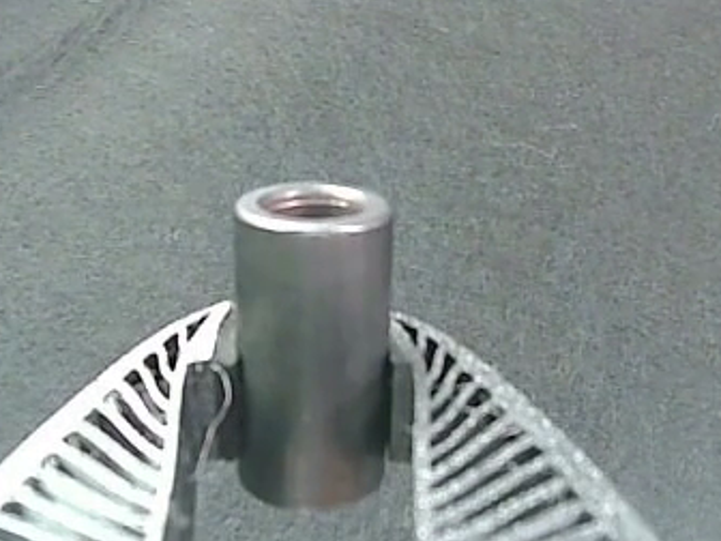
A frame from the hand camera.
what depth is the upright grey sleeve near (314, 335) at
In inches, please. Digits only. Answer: 4.6
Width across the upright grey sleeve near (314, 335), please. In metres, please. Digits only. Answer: 0.019
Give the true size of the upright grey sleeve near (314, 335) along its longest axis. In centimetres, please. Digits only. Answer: 4.1
